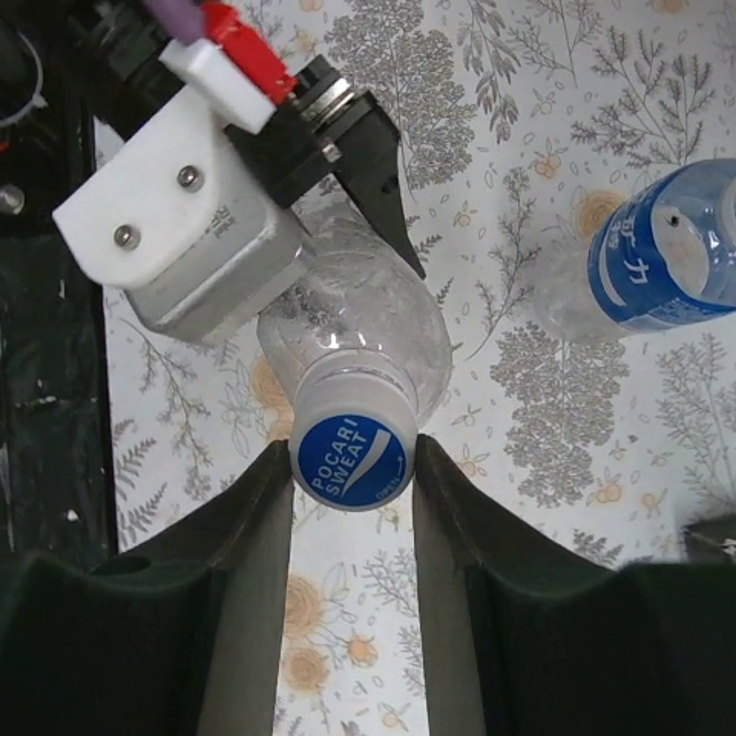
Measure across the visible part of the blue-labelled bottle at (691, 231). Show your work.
Real size ≈ 5.9 cm
Edge pixels: (677, 172), (713, 318)
Size in pixels = √((713 - 677)² + (318 - 172)²) = 150 px
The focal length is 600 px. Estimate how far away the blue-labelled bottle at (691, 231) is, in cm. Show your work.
Distance = focal length × real size / size in pixels = 600 × 5.9 / 150 = 23.6 cm
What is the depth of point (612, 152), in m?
0.399
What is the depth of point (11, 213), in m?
0.395
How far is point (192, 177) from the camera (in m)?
0.131
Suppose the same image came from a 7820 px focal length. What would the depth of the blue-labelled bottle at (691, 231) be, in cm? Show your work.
Distance = focal length × real size / size in pixels = 7820 × 5.9 / 150 = 307.6 cm
